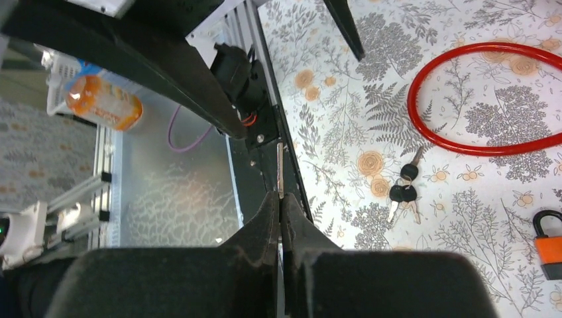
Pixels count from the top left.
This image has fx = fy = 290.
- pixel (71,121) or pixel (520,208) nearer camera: Pixel (520,208)
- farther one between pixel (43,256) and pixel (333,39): Pixel (43,256)
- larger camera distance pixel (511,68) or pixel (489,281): Pixel (511,68)
